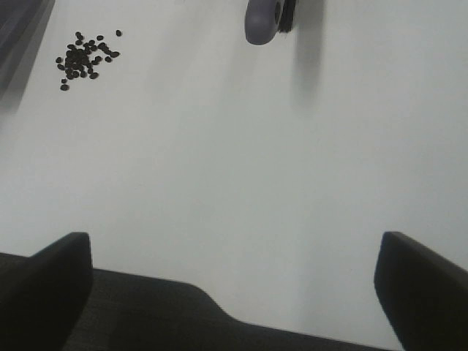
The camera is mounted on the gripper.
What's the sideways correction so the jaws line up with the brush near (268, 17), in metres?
right: 0.033

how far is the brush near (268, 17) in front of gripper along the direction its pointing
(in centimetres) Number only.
22.2

